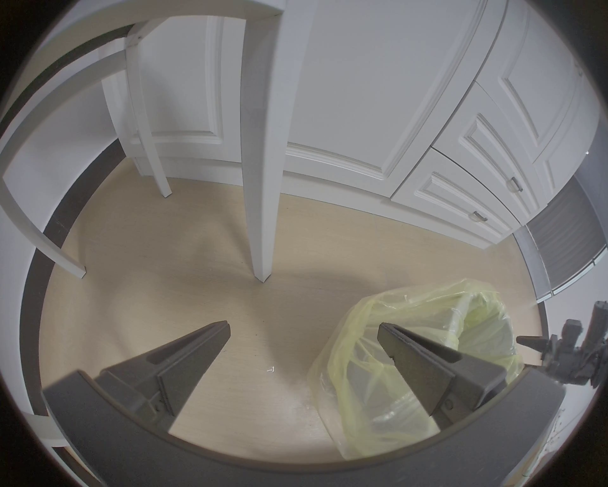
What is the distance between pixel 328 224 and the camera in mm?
439

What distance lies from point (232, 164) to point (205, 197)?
0.379 feet

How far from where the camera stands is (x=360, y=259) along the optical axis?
404 millimetres

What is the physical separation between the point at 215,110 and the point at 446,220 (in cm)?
75.7

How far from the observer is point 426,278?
0.420 meters

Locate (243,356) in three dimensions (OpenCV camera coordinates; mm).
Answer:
(-105, 196, 243)

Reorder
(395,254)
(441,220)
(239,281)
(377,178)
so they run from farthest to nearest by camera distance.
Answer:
(441,220) → (395,254) → (377,178) → (239,281)

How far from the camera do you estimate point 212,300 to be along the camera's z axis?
27.8 centimetres

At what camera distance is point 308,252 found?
380 millimetres

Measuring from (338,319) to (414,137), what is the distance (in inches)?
16.39

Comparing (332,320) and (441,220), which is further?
(441,220)

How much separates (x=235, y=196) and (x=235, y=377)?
0.415m

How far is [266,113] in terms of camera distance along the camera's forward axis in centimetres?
7.6

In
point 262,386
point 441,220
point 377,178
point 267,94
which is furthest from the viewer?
point 441,220

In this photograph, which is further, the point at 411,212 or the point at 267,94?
the point at 411,212

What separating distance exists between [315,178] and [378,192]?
0.177 m

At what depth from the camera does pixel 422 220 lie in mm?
497

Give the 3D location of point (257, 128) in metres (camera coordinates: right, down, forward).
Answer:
(-0.028, -0.071, 0.086)

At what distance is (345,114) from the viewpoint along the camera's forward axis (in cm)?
25.6

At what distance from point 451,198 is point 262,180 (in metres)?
0.556

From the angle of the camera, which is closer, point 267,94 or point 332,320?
point 267,94

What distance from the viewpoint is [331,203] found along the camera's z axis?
1.570 ft

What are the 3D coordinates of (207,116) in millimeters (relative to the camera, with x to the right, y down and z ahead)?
(-200, -265, 257)
